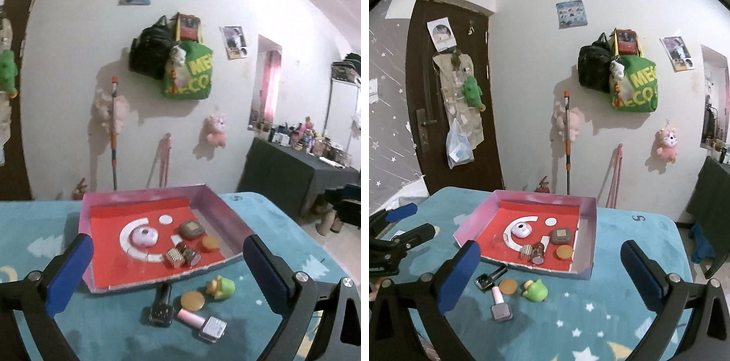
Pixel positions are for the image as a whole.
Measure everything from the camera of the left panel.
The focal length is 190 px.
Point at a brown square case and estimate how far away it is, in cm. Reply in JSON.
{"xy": [191, 230], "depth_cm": 39.9}
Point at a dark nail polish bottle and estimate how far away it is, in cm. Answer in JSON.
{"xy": [161, 306], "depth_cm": 23.5}
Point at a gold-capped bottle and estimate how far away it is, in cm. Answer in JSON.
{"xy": [181, 255], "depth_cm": 33.0}
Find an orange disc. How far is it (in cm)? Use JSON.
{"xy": [210, 243], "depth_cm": 36.8}
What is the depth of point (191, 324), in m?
0.22
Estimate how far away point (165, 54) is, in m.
0.88
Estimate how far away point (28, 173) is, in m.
1.14
